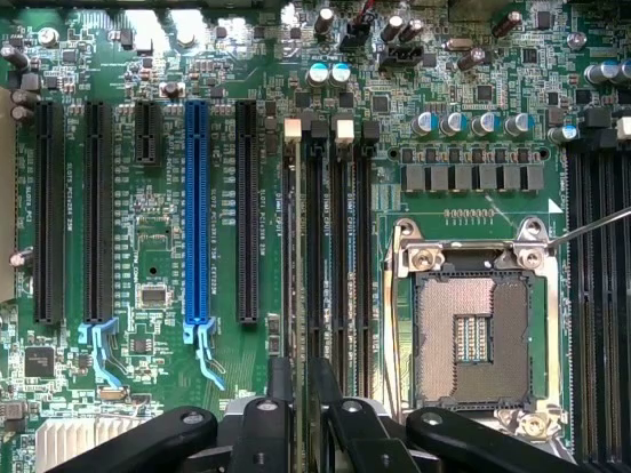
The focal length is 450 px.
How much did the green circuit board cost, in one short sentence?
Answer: The photo can't tell us what the circuit board cost.
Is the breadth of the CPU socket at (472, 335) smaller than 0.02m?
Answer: No.
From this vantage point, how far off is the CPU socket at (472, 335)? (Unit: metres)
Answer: Roughly 0.191m.
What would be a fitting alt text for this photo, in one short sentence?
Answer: A gripper reaches over a green computer motherboard with long slots and an empty processor socket.
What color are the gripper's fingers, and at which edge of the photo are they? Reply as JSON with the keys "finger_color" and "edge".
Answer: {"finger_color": "black", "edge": "bottom"}
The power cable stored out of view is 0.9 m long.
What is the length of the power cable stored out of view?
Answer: 0.9 m
